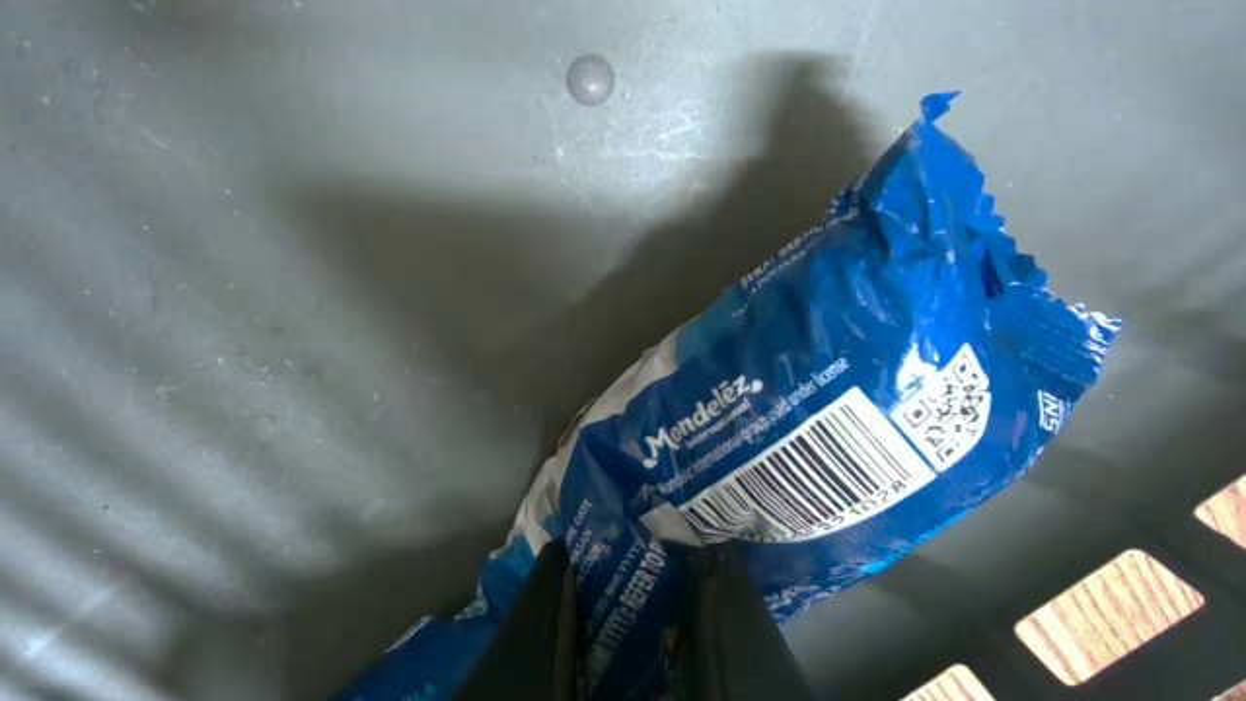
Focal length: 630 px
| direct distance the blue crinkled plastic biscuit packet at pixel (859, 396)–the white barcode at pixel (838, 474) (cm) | 1 |
